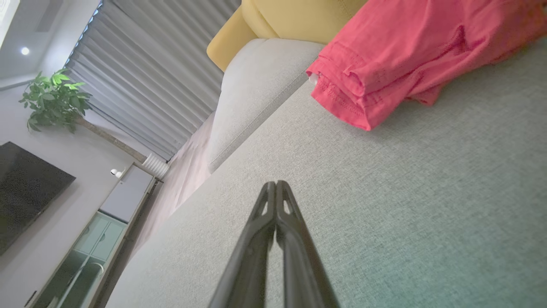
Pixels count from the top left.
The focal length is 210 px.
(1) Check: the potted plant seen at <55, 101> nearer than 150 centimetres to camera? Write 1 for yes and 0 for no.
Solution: 0
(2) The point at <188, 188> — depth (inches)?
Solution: That's 80 inches.
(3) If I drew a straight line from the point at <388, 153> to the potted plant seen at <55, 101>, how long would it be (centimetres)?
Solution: ~391 centimetres
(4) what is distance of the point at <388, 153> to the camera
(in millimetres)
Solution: 172 millimetres, roughly.
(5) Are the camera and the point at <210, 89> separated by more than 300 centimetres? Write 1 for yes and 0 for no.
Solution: 1
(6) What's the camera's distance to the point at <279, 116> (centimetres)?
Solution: Looks like 38 centimetres.
